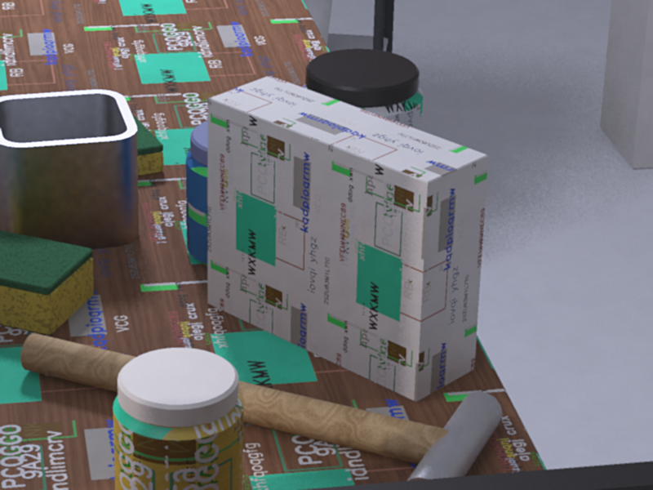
camera-to-jar @ (178, 423) distance	110 centimeters
the box @ (345, 233) depth from viewpoint	130 centimeters
distance the hammer @ (305, 412) to the bin @ (69, 172)	32 centimeters
the bin @ (69, 172) camera range	146 centimeters
